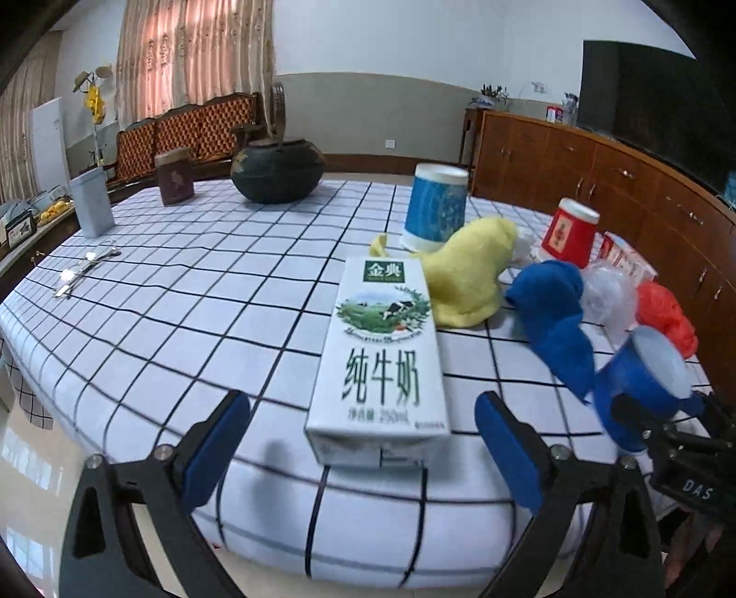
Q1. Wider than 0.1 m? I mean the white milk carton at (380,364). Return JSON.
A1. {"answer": false}

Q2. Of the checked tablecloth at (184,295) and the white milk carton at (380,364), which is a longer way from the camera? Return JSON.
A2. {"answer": "checked tablecloth"}

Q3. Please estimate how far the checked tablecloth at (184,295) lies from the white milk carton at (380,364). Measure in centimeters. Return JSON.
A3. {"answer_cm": 19.0}

